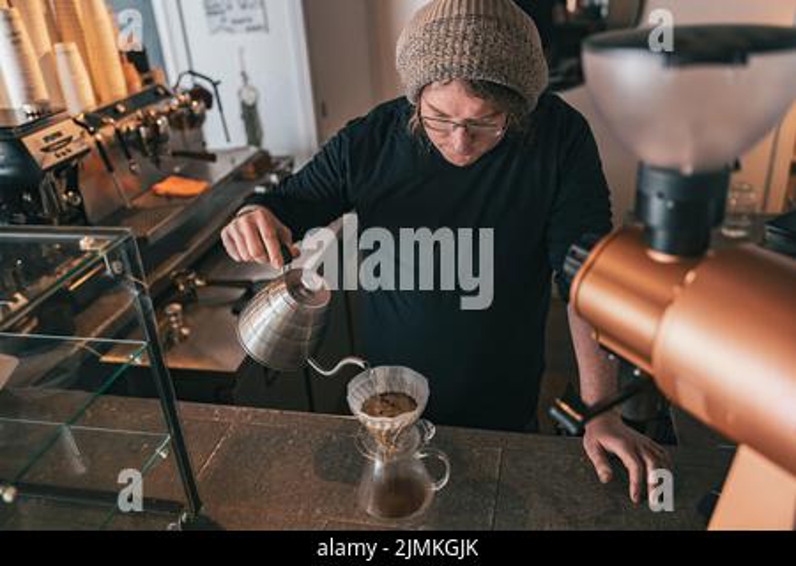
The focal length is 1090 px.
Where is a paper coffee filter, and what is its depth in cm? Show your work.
Pixel: (388, 386)
Edges: (349, 400), (428, 393)
Size in pixels = sqrt((428 - 349)^2 + (400 - 393)^2) = 79 px
True size: about 10.5 cm
Distance = focal length * true size / size in pixels = 1090 * 10.5 / 79 = 144.9 cm
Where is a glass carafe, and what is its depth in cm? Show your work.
Pixel: (400, 474)
Edges: (377, 517), (427, 421)
Size in pixels = sqrt((427 - 377)^2 + (517 - 421)^2) = 108 px
True size: about 13.9 cm
Distance = focal length * true size / size in pixels = 1090 * 13.9 / 108 = 140.3 cm
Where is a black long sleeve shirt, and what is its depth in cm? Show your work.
Pixel: (469, 197)
Edges: (405, 101), (526, 427)
Size in pixels = sqrt((526 - 405)^2 + (427 - 101)^2) = 348 px
True size: about 55.8 cm
Distance = focal length * true size / size in pixels = 1090 * 55.8 / 348 = 174.8 cm
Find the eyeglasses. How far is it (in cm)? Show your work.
Pixel: (467, 126)
Edges: (421, 121), (505, 131)
Size in pixels = sqrt((505 - 421)^2 + (131 - 121)^2) = 85 px
True size: about 12.0 cm
Distance = focal length * true size / size in pixels = 1090 * 12.0 / 85 = 153.9 cm
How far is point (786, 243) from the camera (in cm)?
141.7
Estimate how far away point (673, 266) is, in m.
1.052
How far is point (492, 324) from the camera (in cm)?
178.3
